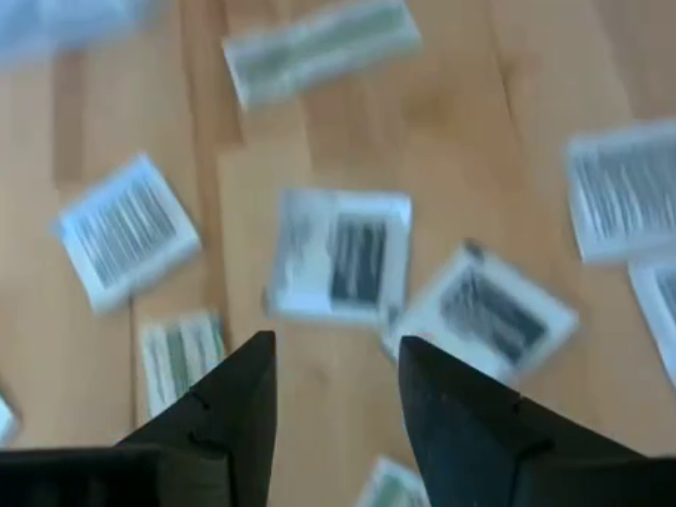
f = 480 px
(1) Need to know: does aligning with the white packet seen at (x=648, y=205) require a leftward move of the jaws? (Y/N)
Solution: N.
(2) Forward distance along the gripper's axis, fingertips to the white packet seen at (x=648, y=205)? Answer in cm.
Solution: Roughly 8.4 centimetres ahead of the tips.
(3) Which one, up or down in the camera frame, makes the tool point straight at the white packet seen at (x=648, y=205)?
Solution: Up, toward the white packet seen at (x=648, y=205).
